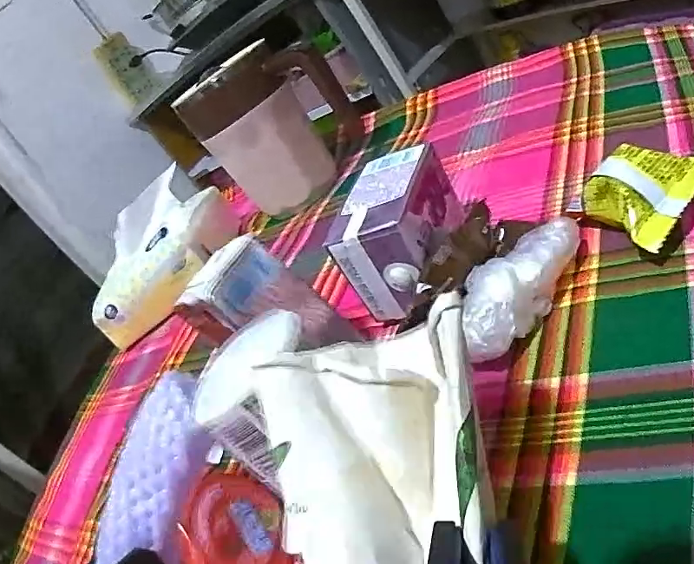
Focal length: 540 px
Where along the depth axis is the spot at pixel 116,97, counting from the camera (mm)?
Roughly 1342 millimeters
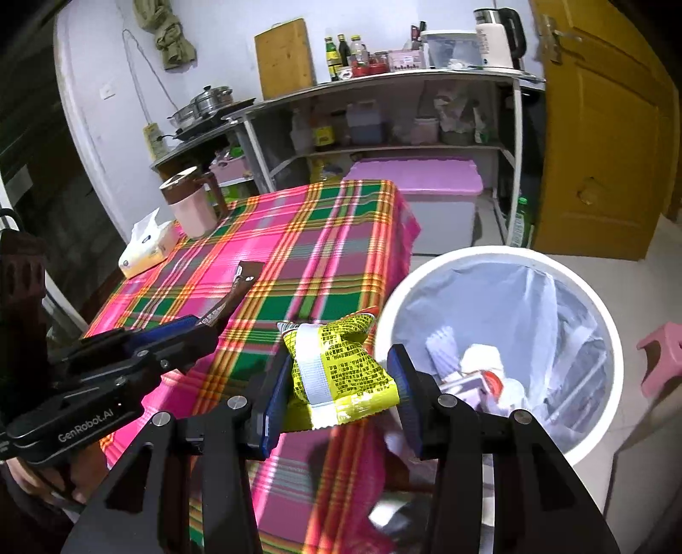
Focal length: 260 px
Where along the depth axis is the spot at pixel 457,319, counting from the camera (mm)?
Roughly 291 millimeters
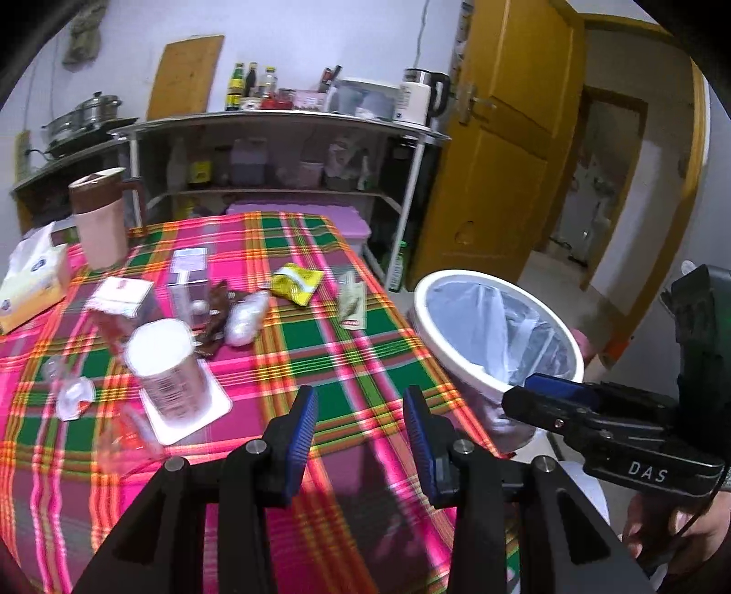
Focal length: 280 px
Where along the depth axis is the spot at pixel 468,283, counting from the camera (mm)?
Roughly 407 millimeters
